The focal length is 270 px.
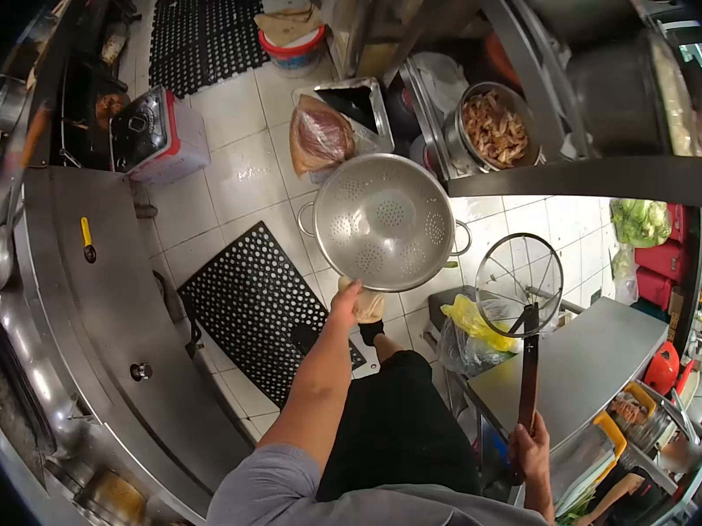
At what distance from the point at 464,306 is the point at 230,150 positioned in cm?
98.0

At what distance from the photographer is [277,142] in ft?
2.980

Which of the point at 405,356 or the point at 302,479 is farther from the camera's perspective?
the point at 405,356

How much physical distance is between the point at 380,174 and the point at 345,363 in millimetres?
451

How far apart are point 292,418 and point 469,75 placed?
0.707 meters

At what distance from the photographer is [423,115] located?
48.1 centimetres

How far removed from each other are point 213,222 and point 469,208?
1087mm

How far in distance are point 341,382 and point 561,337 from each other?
2.453 feet

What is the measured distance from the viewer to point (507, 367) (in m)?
0.702

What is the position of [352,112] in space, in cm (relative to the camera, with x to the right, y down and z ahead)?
(0.1, -41.4, 65.8)

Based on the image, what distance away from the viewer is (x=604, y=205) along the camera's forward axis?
106.5cm

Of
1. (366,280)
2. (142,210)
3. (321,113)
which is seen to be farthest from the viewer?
(142,210)

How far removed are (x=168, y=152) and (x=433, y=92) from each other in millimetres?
698

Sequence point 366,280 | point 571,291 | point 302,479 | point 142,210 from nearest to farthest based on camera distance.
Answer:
point 302,479
point 366,280
point 142,210
point 571,291

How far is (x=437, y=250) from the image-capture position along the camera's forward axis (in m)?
0.610

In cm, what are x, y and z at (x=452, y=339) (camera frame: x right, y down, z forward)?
(32.7, 24.9, 80.6)

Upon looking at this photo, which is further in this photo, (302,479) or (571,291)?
(571,291)

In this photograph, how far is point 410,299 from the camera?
1.096m

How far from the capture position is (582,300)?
3.928 ft

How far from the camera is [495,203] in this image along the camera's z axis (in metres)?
1.072

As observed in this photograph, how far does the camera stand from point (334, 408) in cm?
34.7

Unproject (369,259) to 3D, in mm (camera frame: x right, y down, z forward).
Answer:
(50, -10, 719)
